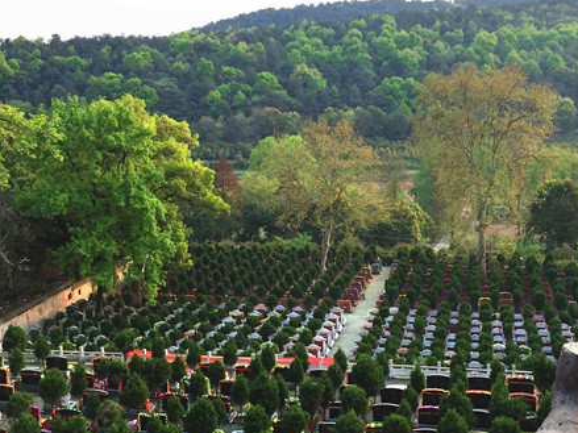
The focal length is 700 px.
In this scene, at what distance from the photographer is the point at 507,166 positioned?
3239 cm

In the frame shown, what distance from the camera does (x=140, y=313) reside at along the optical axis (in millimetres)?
26154

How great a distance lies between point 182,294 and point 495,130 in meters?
16.0

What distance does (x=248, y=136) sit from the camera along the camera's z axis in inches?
2973

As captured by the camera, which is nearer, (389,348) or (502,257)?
(389,348)

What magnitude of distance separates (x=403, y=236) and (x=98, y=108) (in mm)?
20445

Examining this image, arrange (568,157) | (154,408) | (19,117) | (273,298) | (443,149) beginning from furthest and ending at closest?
(568,157), (443,149), (273,298), (19,117), (154,408)

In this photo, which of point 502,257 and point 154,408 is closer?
point 154,408

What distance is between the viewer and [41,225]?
92.5 feet

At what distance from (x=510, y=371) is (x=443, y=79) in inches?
685

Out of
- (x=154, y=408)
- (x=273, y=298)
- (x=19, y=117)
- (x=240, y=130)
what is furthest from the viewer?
(x=240, y=130)

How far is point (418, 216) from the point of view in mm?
39897

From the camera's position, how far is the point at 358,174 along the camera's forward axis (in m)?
34.8

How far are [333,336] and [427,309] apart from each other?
385cm

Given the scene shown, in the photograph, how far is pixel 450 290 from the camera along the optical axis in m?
27.5

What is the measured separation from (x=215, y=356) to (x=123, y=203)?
24.2 feet

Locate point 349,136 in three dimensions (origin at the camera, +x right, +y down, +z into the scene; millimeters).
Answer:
(2966, -3917, 34151)

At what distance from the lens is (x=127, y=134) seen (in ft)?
88.7

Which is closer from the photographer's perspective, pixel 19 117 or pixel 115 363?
pixel 115 363

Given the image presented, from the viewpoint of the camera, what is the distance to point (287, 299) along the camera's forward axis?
92.2 ft

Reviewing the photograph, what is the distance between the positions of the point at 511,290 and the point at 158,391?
52.0 feet

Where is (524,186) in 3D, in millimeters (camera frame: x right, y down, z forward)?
(11079, -1422, 32445)

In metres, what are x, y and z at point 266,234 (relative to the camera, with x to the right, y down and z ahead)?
(-1.42, 1.19, 45.89)
